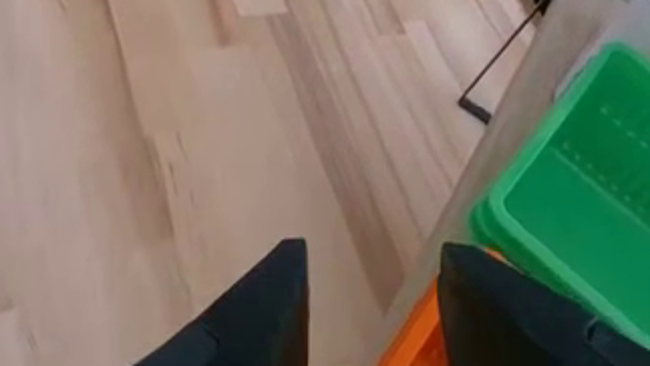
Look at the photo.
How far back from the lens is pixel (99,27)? It's about 17.7 in away.
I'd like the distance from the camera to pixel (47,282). I'd estimate 14.2 in.
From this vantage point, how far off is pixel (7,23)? 16.9 in, roughly.
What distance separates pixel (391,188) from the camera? Looks like 18.2 in.
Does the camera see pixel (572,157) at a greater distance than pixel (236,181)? no
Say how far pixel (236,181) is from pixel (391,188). The distance is about 4.3 in.
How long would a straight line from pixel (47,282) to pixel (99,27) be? roughly 7.3 in
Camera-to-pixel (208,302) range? About 15.1 in.
